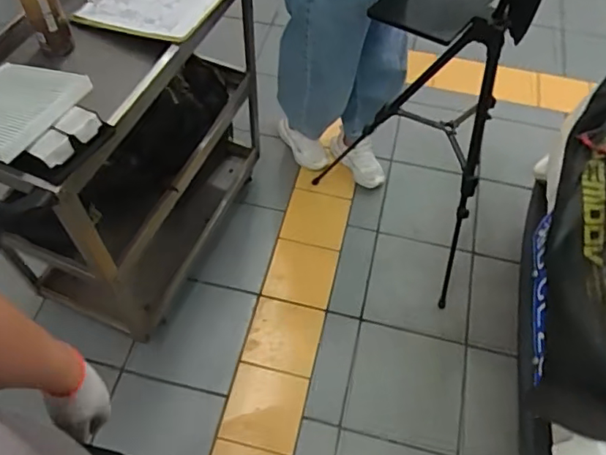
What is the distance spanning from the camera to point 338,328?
1.621 metres

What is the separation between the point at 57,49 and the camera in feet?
3.700

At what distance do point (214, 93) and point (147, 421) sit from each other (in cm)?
91.0

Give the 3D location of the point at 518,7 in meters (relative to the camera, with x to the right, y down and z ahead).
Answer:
(0.431, -0.440, 1.068)

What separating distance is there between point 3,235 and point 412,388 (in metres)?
1.108

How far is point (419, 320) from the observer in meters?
1.636

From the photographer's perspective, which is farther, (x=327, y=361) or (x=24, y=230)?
(x=327, y=361)

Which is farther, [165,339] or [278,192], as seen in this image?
[278,192]

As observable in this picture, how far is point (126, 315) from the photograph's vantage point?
148.5 centimetres

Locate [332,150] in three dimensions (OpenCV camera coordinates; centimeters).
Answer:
(10.8, -28.4, 198.4)

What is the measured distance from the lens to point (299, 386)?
1.532 metres

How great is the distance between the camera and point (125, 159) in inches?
53.18

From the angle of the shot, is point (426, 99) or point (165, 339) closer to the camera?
point (165, 339)

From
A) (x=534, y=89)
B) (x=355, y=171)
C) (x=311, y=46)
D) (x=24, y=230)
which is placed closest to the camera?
(x=24, y=230)

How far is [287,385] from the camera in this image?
5.041 feet

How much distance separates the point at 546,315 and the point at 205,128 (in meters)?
0.917

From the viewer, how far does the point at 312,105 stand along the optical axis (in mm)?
1688

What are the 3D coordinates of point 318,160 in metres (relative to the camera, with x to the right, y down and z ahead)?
(0.054, -0.232, 1.867)

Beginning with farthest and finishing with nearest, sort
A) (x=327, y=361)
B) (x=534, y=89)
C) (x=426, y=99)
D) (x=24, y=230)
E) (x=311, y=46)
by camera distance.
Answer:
(x=534, y=89)
(x=426, y=99)
(x=327, y=361)
(x=311, y=46)
(x=24, y=230)

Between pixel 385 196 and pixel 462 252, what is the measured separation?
316 mm

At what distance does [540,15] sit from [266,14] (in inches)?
45.81

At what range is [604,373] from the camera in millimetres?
926

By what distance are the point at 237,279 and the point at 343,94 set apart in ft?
2.145
